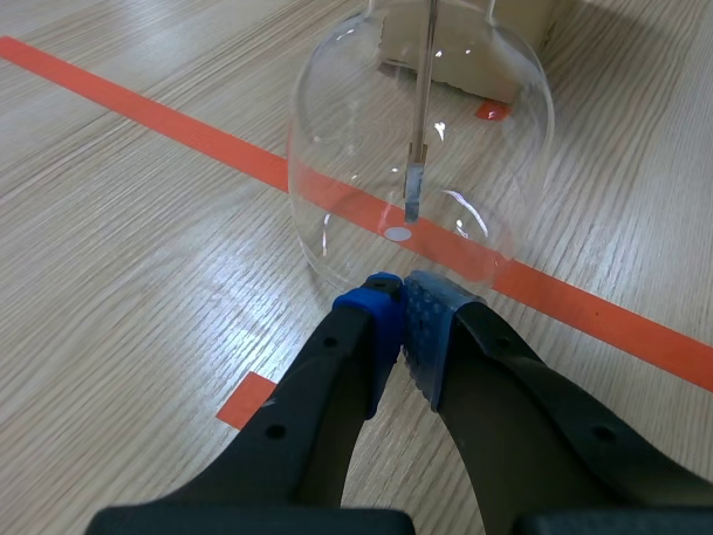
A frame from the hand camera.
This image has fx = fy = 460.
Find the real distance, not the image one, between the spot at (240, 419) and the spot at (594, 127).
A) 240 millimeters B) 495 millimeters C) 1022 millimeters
A
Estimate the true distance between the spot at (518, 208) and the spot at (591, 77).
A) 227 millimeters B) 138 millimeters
B
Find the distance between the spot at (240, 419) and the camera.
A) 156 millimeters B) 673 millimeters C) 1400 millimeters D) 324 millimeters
A
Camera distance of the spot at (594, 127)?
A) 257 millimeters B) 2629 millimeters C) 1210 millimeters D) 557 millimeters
A
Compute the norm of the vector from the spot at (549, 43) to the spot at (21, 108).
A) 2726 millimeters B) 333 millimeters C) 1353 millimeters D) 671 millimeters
B
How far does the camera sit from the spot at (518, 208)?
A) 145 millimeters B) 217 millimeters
B
